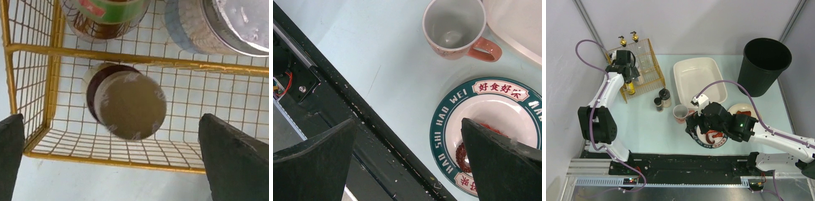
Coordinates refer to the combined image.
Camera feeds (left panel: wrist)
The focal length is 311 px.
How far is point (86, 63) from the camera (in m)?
0.313
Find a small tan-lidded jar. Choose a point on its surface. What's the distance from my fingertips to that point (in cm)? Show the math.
Where the fingertips would meet: at (111, 122), depth ≈ 14.9 cm
Small tan-lidded jar: at (129, 104), depth ≈ 12.5 cm
Ahead = object depth − fingertip depth = 12.5 − 14.9 = -2.4 cm
Right of the fingertips ≈ 0.8 cm
Down from the fingertips ≈ -1.0 cm
Straight-line distance = √(ahead² + right² + down²) = √((-2.4)² + 0.8² + (-1.0)²) = 2.7 cm
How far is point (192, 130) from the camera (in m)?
0.321
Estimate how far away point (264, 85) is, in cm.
31.5
